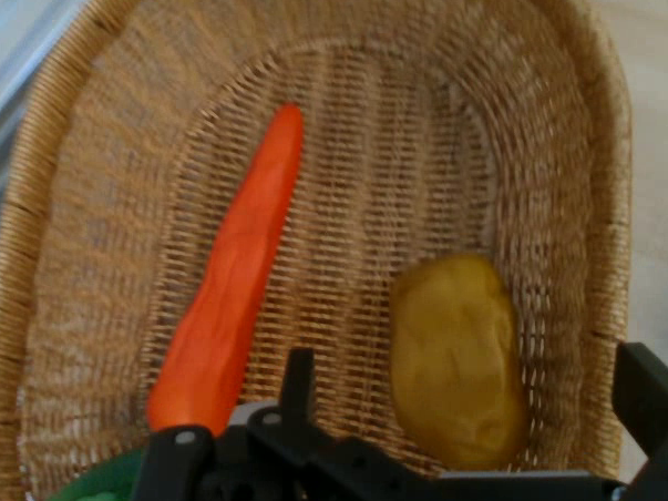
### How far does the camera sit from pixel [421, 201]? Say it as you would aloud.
three hundred thirty-six millimetres

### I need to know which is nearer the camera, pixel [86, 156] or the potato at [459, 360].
the potato at [459, 360]

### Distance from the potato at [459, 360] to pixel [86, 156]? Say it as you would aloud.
two hundred six millimetres

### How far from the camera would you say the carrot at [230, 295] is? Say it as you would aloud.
three hundred thirteen millimetres

